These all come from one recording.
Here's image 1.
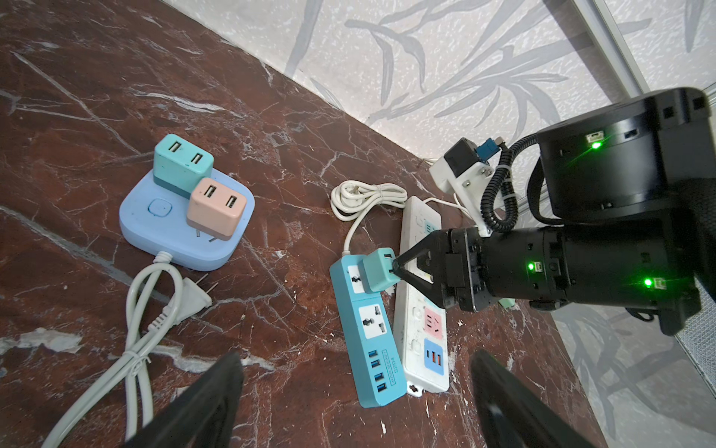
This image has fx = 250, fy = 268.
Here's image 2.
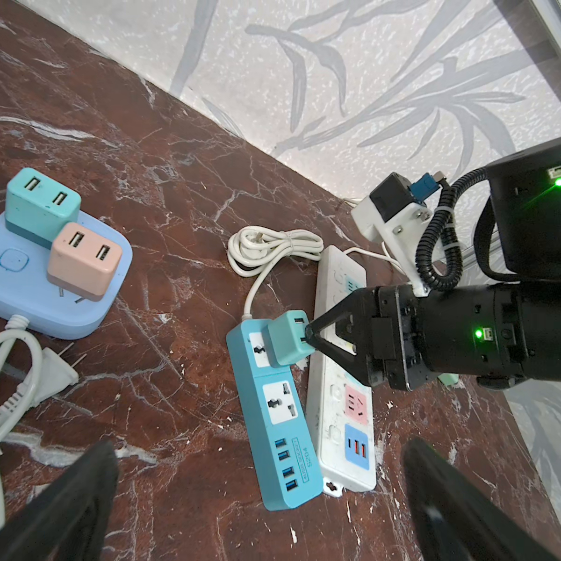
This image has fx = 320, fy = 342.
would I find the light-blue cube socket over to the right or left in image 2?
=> left
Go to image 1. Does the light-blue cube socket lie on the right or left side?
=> left
